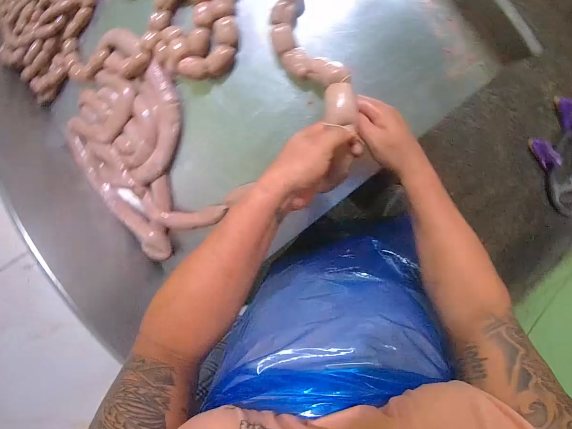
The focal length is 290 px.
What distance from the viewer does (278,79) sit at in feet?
1.485

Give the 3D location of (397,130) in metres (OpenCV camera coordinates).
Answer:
(0.136, -0.103, 0.326)

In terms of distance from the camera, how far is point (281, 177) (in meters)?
0.301

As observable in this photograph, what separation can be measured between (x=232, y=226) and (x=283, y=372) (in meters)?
0.154

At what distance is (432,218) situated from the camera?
334mm

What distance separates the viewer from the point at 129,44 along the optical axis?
1.515 feet

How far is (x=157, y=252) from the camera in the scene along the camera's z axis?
0.607 m

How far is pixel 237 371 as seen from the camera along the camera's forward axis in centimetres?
23.8

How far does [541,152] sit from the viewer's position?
97.6cm

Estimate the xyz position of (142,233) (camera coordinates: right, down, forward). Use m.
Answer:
(-0.326, 0.043, 0.604)

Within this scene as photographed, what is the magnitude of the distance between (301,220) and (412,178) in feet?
0.814

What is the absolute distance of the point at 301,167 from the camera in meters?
0.298

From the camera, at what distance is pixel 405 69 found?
401mm

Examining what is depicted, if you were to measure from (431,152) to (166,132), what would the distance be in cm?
112.2

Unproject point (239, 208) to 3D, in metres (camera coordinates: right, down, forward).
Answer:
(-0.049, -0.006, 0.304)
